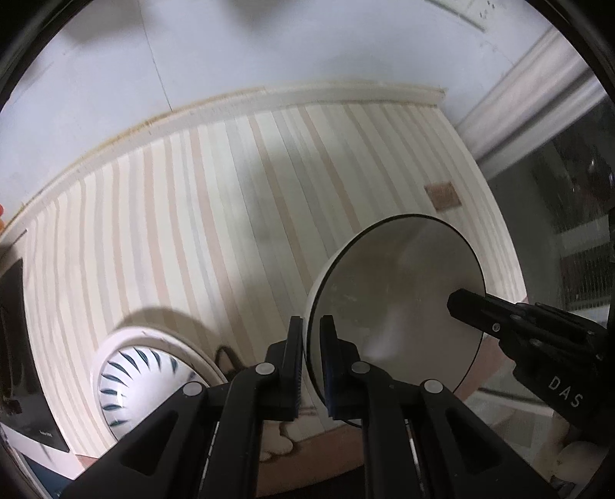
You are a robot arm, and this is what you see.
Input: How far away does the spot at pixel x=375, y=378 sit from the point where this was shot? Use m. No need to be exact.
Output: 0.07
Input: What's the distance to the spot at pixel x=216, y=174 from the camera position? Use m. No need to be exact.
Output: 0.29
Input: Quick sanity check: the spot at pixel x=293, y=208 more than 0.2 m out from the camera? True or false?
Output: True.
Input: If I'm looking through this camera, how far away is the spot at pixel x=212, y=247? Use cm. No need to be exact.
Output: 27
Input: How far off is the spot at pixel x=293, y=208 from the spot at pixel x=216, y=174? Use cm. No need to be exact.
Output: 12
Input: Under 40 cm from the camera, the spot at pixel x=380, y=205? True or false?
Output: True.
